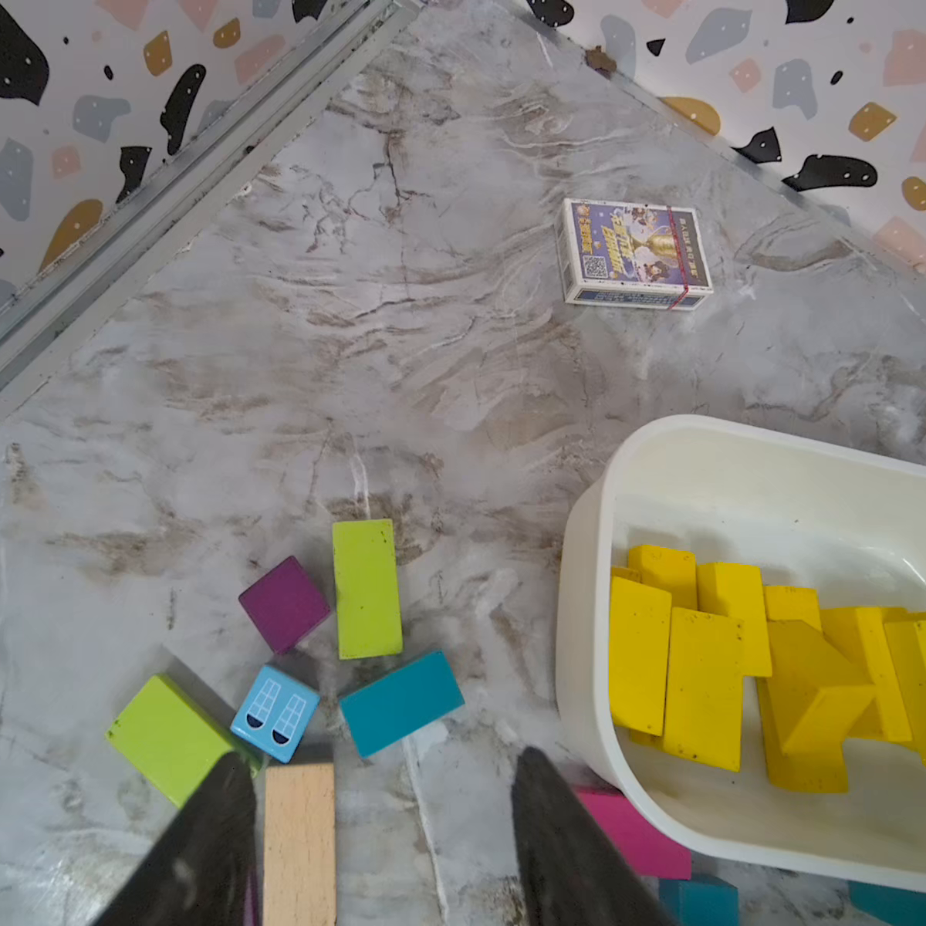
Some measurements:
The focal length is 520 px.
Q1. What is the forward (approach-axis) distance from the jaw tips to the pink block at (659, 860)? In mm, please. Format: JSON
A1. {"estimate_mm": 70}

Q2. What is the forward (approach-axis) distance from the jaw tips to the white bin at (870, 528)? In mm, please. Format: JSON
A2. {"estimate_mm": 173}

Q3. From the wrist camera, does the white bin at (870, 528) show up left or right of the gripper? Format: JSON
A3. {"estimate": "right"}

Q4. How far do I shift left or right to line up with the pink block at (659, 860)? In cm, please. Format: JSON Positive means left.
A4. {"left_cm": -12.0}

